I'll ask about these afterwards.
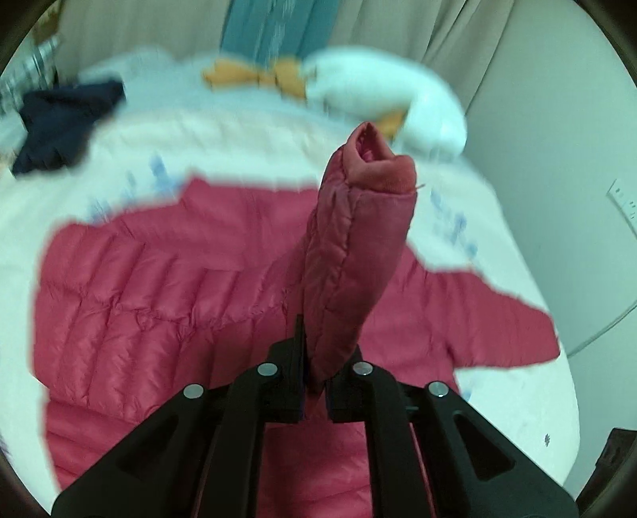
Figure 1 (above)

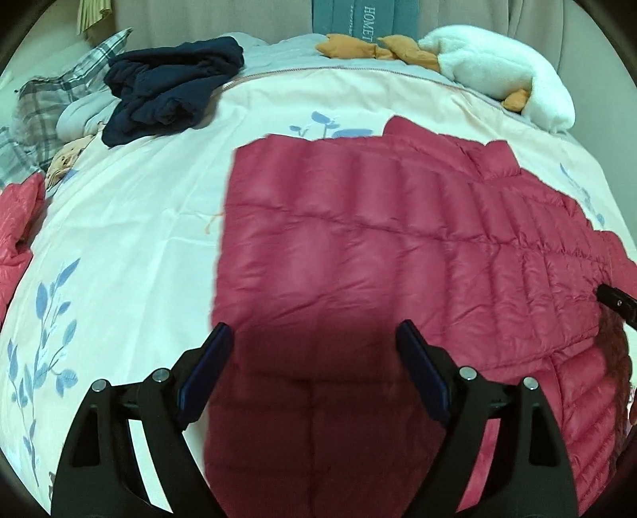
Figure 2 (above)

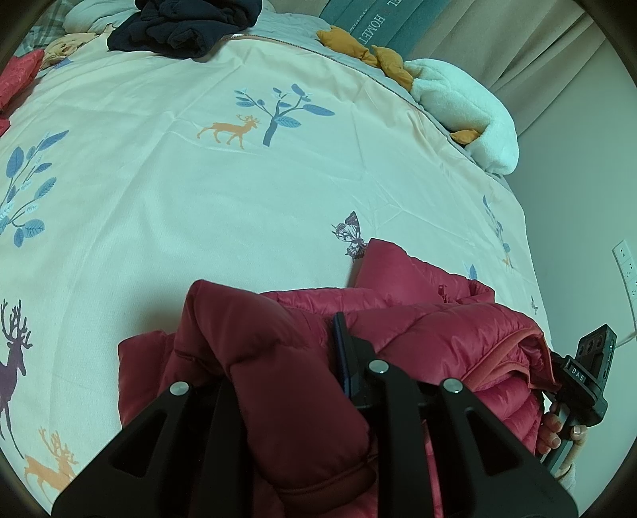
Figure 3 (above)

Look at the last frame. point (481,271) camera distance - 35.9 cm
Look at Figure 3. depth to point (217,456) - 4.3 cm
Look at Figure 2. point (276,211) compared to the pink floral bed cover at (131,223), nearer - Point (276,211)
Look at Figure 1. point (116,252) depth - 17.9 cm
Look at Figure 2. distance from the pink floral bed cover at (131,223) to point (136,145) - 23.4 cm
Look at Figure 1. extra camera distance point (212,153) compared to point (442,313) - 11.4 cm
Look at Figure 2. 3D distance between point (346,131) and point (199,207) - 22.1 cm
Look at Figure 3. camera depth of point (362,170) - 31.8 cm
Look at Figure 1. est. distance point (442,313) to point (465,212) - 40.1 cm
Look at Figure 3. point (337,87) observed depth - 40.6 cm
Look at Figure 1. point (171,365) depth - 15.3 cm
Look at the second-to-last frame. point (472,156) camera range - 23.0 cm
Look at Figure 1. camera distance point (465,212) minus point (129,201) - 26.1 cm
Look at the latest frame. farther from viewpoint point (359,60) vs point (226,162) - Point (359,60)
